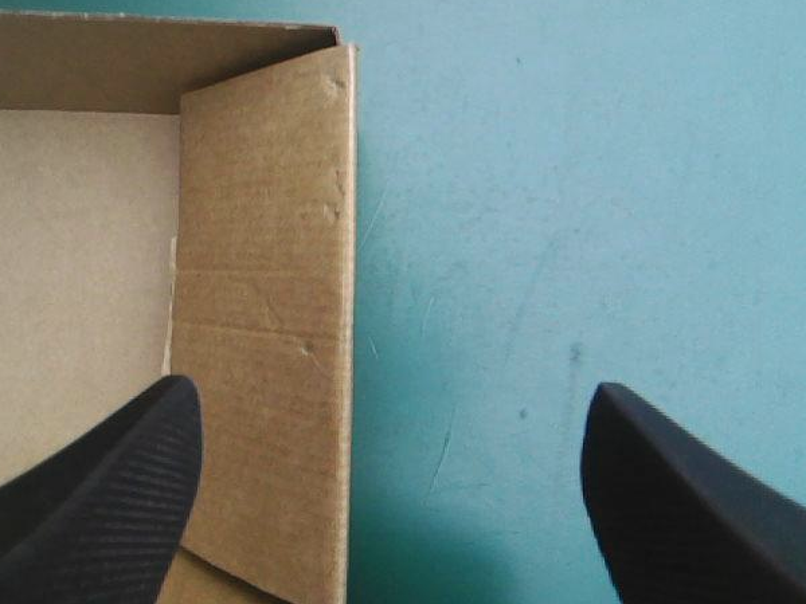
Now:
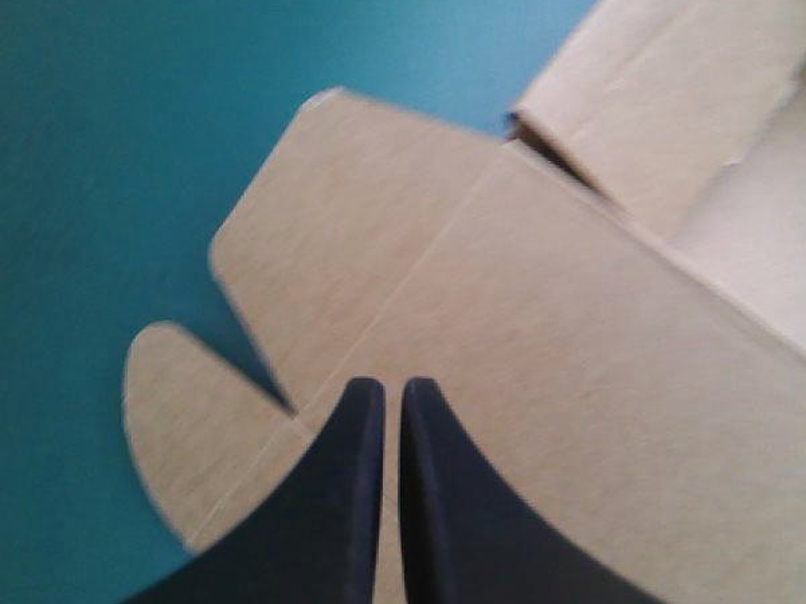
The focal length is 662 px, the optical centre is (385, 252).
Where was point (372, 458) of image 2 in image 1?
on the gripper
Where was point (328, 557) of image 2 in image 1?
on the gripper
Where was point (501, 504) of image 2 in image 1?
on the gripper
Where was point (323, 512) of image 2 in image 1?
on the gripper
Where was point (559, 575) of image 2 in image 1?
on the gripper
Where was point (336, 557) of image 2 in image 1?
on the gripper
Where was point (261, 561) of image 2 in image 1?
on the gripper
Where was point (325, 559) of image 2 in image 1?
on the gripper
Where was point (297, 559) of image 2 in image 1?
on the gripper
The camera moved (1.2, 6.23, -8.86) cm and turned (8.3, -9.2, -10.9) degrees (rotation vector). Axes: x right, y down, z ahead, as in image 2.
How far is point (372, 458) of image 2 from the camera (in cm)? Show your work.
Match in image 1: it moves with the camera, so can't triangulate
Depth by eye: about 9.1 cm
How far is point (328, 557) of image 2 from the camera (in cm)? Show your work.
Match in image 1: it moves with the camera, so can't triangulate
Depth by eye: about 6.7 cm
